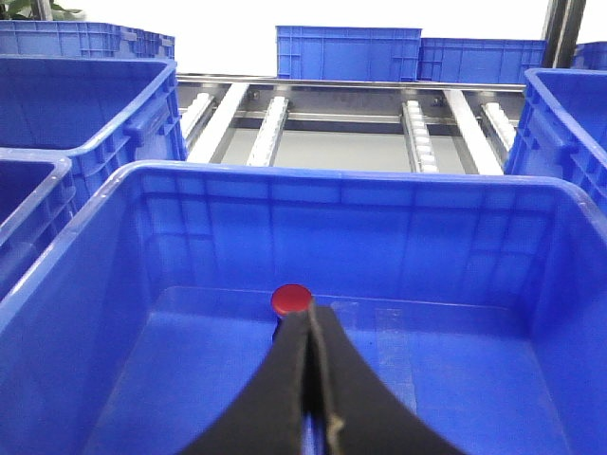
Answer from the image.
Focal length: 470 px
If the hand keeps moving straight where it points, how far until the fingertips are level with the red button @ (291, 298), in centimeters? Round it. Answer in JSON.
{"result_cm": 28}
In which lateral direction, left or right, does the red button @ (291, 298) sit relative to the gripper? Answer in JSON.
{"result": "left"}
